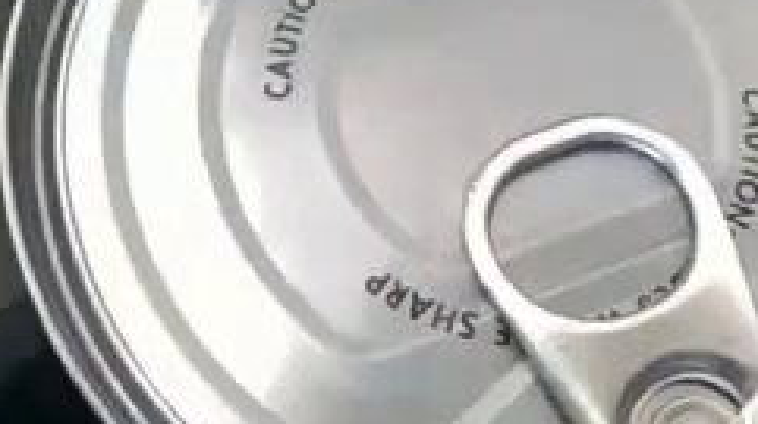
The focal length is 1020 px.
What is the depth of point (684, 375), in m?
0.075
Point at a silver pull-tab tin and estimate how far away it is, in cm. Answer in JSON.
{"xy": [520, 161], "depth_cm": 8.1}
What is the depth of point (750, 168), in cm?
8.2
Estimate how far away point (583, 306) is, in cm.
7.8
